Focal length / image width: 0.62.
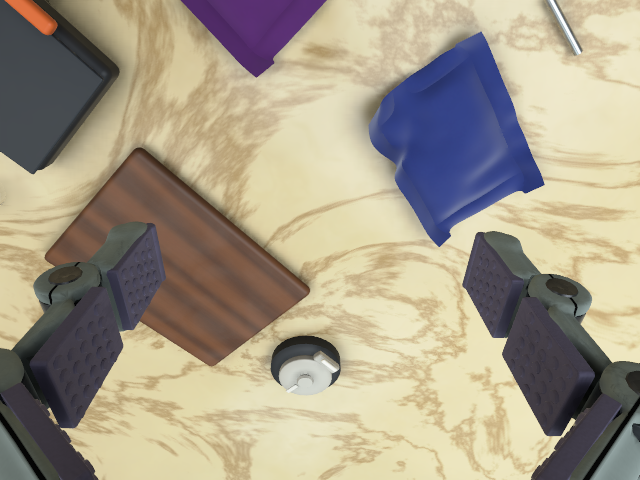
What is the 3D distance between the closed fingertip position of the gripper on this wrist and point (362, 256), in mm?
358

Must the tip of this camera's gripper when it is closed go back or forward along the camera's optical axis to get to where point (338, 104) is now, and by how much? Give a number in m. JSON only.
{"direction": "forward", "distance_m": 0.261}

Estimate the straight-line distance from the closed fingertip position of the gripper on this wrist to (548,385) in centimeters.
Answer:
7.7

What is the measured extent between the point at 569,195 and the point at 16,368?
51.0cm

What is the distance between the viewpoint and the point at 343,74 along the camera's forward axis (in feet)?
1.269

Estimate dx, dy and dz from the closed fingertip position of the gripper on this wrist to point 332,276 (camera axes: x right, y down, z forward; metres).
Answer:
(0.017, 0.041, 0.369)

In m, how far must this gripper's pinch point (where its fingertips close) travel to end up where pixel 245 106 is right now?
0.305

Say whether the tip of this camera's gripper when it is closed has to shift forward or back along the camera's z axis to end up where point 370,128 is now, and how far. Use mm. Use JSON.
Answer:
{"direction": "forward", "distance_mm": 238}

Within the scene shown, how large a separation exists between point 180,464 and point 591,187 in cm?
76.8

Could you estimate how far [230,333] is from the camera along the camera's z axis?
0.538 metres

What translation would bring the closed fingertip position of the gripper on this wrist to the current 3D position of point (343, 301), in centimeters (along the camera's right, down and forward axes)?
(3.2, 7.6, 39.0)

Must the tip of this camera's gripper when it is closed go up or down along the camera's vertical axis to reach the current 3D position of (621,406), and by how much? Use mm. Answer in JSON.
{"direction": "down", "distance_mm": 27}

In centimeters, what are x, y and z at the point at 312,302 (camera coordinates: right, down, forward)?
(-1.0, 8.2, 53.0)

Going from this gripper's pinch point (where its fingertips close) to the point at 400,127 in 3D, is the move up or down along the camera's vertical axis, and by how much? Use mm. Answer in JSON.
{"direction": "up", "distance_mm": 116}

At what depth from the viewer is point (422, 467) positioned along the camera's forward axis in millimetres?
726

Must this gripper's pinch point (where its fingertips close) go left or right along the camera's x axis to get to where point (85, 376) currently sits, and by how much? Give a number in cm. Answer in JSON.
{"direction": "left", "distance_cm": 5.4}

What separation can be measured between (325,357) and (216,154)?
297 mm

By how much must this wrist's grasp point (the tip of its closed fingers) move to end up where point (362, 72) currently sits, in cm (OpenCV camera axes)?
(4.2, -16.5, 24.6)

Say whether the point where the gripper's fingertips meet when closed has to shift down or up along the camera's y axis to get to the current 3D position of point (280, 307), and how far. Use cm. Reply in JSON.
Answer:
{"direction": "down", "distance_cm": 8.2}

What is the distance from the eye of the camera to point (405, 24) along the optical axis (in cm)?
36.5
